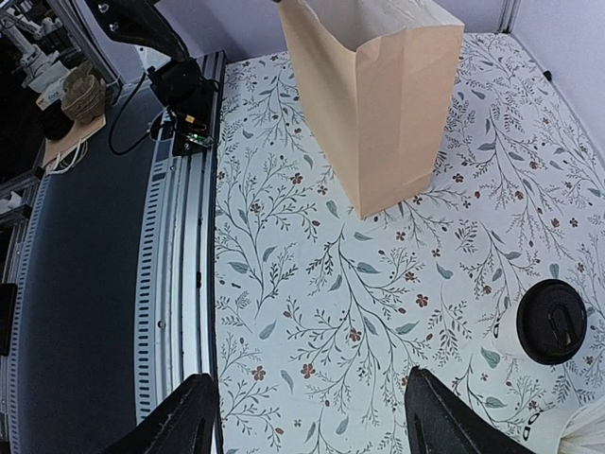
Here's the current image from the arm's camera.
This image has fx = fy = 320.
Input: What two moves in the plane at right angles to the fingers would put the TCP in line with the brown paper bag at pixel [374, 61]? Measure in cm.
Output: Move 5.7 cm right and 10.7 cm up to align with the brown paper bag at pixel [374, 61].
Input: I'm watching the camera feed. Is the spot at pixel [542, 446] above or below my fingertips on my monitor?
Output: In the frame, the spot at pixel [542, 446] is below the fingertips.
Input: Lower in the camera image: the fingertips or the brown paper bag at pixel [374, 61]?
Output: The fingertips are lower in the camera image.
